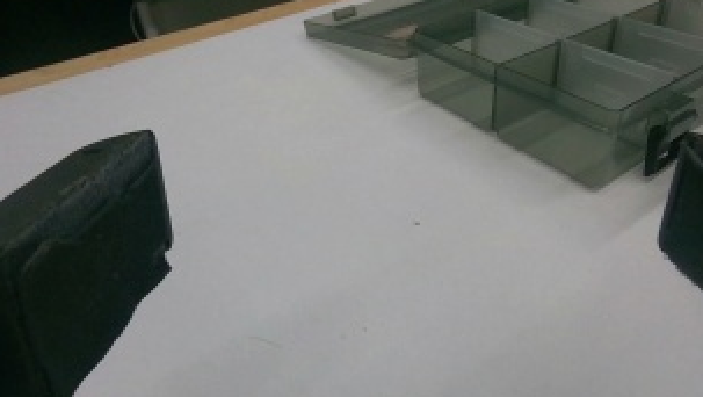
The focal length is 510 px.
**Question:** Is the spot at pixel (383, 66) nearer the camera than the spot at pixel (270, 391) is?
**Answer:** No

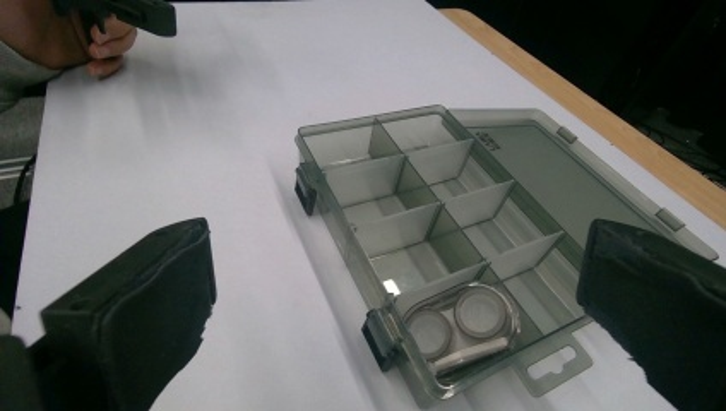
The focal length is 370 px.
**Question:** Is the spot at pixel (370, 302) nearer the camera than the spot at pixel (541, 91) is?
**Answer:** Yes

